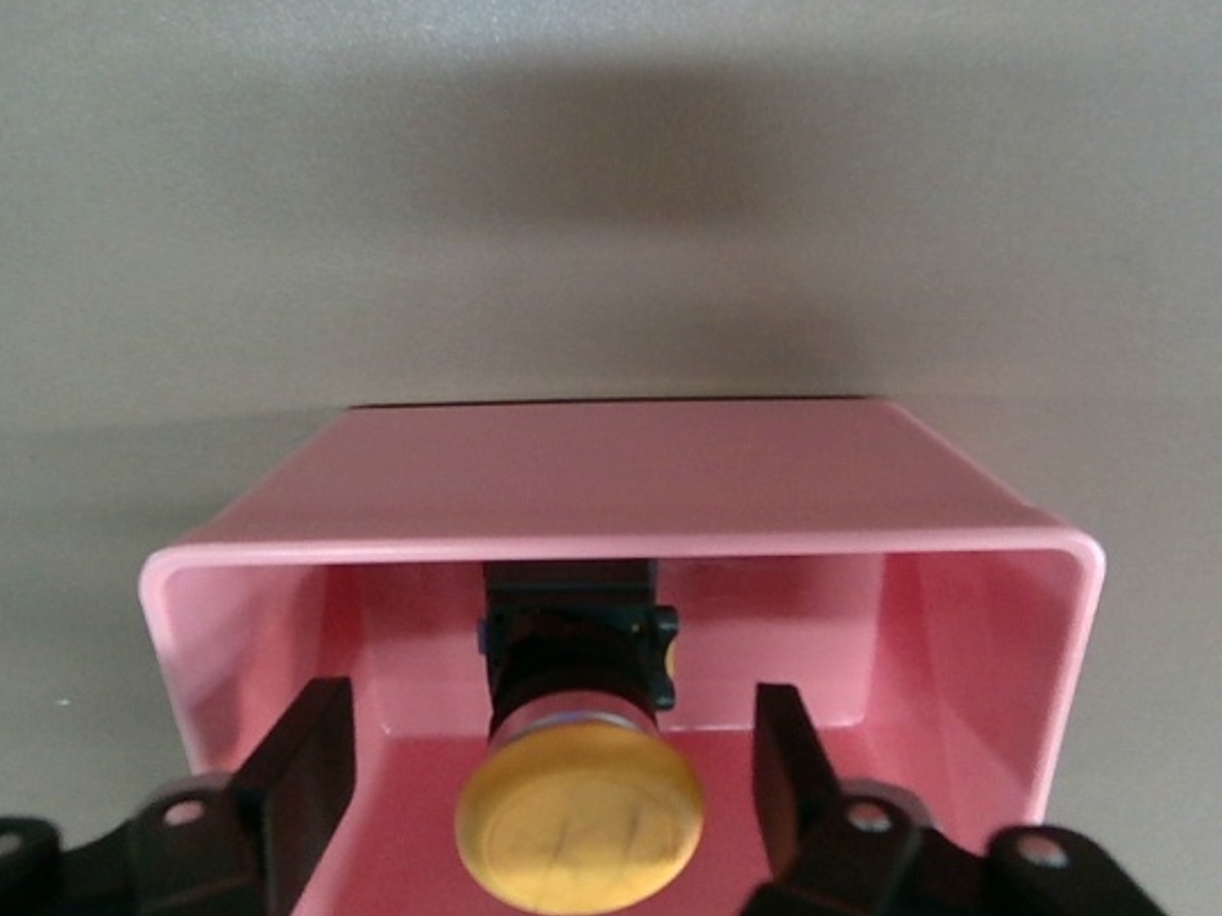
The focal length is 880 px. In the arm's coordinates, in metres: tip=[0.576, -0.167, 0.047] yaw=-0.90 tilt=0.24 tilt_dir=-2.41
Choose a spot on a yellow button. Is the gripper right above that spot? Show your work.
Yellow button: pixel (579, 817)
Going straight down, the gripper lands at: (560, 719)
Offset right in the picture ≈ 0.005 m
Offset up in the picture ≈ 0.008 m (measured in the arm's xy plane; from this camera angle, the point appears below the landing spot)
Picture right, in the arm's axes = (cos(yaw), sin(yaw)) = (cos(-0.90), sin(-0.90)) = (0.622, -0.783)
Picture up, in the arm's axes = (-sin(yaw), cos(yaw)) = (0.783, 0.622)
Move = offset right × picture right + offset up × picture up = 0.005 × (0.622, -0.783) + 0.008 × (0.783, 0.622) = (0.009, 0.001) m
New position = tip + move = (0.576, -0.167) + (0.009, 0.001) = (0.585, -0.166) m
Length of the move = √(0.009² + 0.001²) = 0.009 m
Lined up (within 0.02 m)? 0.009 < 0.02, so yes
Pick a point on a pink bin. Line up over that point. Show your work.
Pink bin: pixel (862, 520)
Going straight down, the gripper lands at: (560, 719)
Offset right in the picture ≈ 0.049 m
Offset up in the picture ≈ 0.048 m
Picture right, in the arm's axes = (cos(yaw), sin(yaw)) = (cos(-0.90), sin(-0.90)) = (0.622, -0.783)
Picture up, in the arm's axes = (-sin(yaw), cos(yaw)) = (0.783, 0.622)
Move = offset right × picture right + offset up × picture up = 0.049 × (0.622, -0.783) + 0.048 × (0.783, 0.622) = (0.068, -0.009) m
New position = tip + move = (0.576, -0.167) + (0.068, -0.009) = (0.644, -0.176) m
Length of the move = √(0.068² + (-0.009)²) = 0.069 m
Already lined up (within 0.02 m)? 0.069 ≥ 0.02, so no
